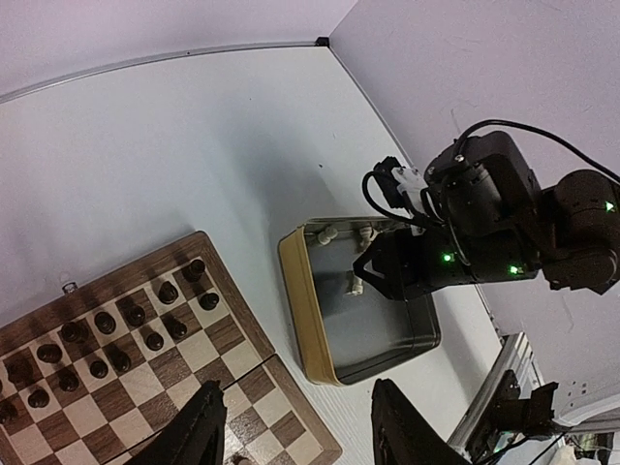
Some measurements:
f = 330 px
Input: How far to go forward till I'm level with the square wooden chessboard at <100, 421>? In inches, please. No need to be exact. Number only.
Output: 2
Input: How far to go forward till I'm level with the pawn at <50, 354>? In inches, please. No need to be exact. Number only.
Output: 3
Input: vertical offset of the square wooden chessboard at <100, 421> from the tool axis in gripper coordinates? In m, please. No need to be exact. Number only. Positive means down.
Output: 0.15
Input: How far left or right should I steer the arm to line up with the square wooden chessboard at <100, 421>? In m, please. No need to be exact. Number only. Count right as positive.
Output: -0.17
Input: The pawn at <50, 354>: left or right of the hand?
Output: left
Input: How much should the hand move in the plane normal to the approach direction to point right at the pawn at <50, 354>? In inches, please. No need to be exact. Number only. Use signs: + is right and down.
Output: [-8, 4]
